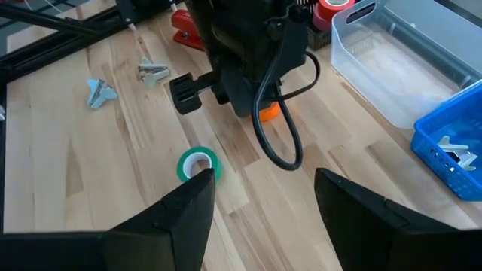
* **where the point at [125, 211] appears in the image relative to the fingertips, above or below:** below
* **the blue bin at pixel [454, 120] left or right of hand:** right
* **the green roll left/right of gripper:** left
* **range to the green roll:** 0.36 m
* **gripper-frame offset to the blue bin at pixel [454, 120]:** 0.29 m to the right, then 0.04 m down, then 0.23 m forward
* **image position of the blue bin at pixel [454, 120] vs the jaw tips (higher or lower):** higher
